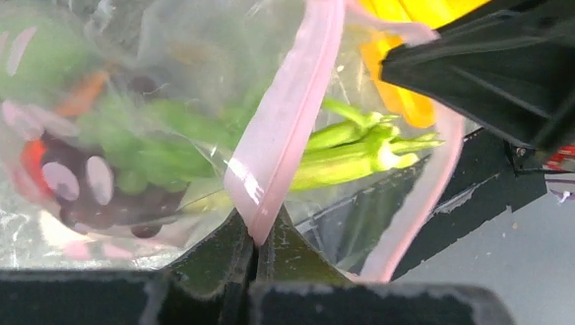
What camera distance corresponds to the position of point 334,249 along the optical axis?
468 mm

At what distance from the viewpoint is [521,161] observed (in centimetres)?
54.9

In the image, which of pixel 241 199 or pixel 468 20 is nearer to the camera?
pixel 241 199

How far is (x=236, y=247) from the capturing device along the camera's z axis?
9.3 cm

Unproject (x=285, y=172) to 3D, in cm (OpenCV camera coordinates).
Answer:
(-0.1, 0.3, 12.3)

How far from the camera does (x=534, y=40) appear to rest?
15.5 centimetres

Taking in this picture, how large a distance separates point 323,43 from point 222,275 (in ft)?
0.311

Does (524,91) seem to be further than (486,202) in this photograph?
No

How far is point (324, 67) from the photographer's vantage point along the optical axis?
14.5 centimetres

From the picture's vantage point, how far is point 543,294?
1.970ft

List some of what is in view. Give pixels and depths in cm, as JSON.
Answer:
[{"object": "zipper", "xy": [289, 107], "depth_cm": 13.6}]

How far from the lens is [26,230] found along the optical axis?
0.363 m

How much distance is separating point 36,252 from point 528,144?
38.2 cm

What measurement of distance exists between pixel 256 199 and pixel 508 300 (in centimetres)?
57.9

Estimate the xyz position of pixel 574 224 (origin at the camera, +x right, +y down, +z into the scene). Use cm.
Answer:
(40.7, 8.7, 60.5)

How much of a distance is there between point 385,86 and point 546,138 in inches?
9.94

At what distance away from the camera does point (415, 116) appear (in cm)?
41.6

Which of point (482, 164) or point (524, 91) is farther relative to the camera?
point (482, 164)
